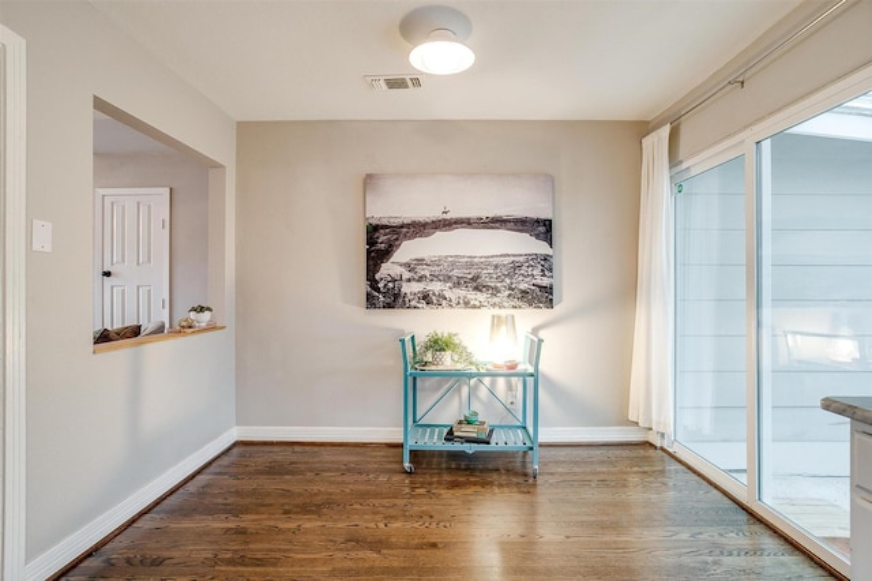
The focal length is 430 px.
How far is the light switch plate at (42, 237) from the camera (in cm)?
171.2
